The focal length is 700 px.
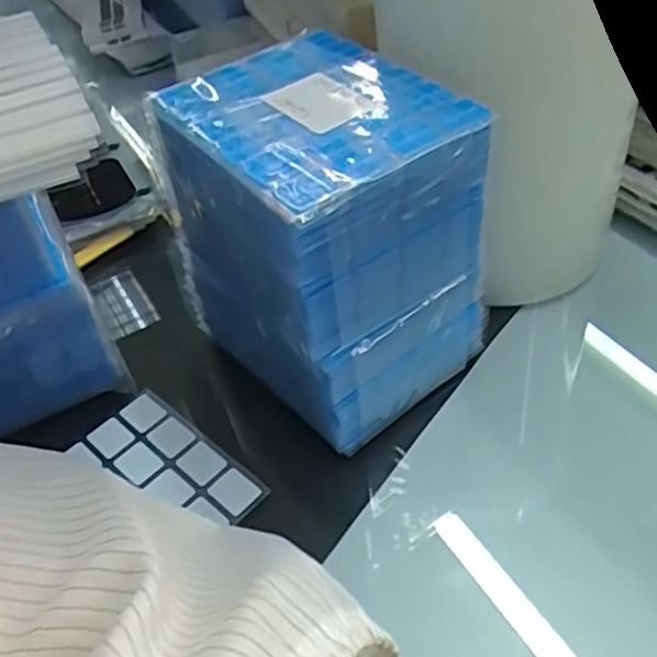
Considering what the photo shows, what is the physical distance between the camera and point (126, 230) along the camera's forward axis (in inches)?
17.17

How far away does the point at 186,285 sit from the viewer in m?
0.36

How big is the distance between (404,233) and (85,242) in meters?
0.24

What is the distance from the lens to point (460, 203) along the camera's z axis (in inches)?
10.65

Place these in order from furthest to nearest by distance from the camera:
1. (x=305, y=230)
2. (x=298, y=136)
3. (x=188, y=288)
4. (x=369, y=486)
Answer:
1. (x=188, y=288)
2. (x=369, y=486)
3. (x=298, y=136)
4. (x=305, y=230)

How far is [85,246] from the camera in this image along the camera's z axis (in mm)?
429

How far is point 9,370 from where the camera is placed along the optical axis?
0.32 meters

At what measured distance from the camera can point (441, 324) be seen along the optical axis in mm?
311

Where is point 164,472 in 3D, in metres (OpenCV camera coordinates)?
(-0.075, 0.066, 0.316)

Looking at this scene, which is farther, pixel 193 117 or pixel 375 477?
pixel 375 477

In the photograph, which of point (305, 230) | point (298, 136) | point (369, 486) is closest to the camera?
point (305, 230)

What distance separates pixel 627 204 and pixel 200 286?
23.8cm

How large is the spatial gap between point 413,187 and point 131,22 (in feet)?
1.49

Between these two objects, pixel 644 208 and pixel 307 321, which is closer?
pixel 307 321

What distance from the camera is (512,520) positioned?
1.703ft

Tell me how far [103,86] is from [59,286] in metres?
0.40

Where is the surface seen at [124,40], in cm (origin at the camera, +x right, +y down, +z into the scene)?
(-17.3, -24.5, 59.2)

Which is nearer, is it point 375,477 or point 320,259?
point 320,259

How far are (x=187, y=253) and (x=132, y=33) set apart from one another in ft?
1.08

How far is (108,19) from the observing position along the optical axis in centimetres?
58.8

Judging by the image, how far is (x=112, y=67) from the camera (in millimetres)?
622

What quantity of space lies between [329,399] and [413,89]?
0.13 metres

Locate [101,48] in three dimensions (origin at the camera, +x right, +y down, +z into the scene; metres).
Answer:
(-0.195, -0.240, 0.598)
